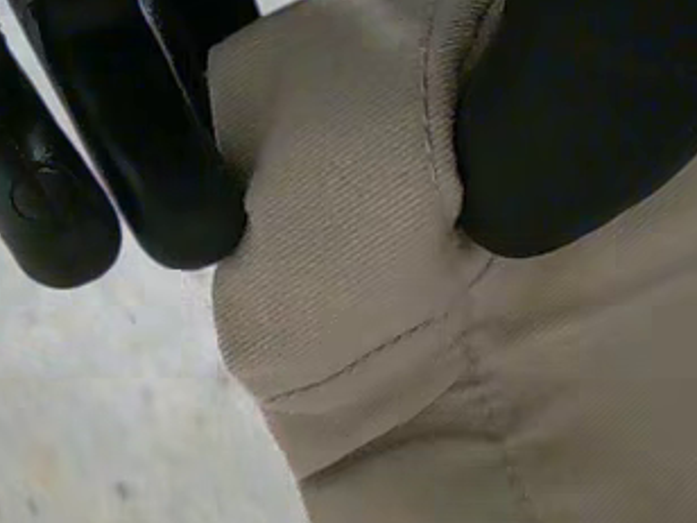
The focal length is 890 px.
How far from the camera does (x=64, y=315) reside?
64.3 cm

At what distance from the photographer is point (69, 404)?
609 mm

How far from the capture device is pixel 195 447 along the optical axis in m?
0.581

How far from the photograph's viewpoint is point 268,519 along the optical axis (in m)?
0.552

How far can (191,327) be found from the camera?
0.628 metres

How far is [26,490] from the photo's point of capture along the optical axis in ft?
1.905

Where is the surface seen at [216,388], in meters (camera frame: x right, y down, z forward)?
(-0.091, 0.087, 0.602)

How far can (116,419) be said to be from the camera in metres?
0.597

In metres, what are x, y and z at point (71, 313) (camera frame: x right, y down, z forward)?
(-0.204, 0.038, 0.642)

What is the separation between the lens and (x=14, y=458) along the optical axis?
23.35 inches

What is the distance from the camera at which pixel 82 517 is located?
566 millimetres
